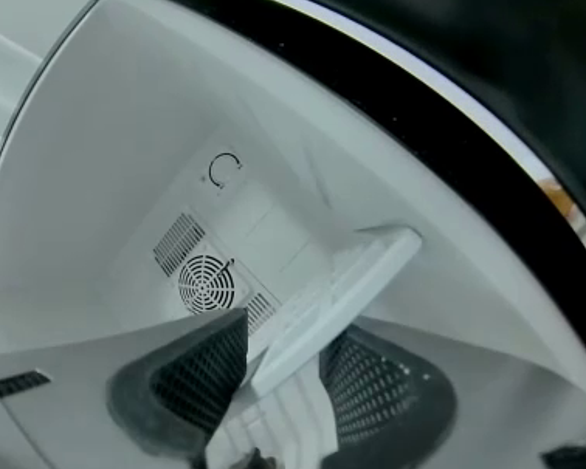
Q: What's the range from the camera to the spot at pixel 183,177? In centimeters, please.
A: The camera is 29.0 cm from the spot at pixel 183,177.
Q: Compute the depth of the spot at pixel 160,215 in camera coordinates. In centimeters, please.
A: Around 30.0 cm.
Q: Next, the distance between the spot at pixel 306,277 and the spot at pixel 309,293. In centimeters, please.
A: It's about 1.8 cm.
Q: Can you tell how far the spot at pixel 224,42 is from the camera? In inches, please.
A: About 2.3 in from the camera.
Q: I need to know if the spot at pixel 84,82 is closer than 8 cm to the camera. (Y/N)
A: N.
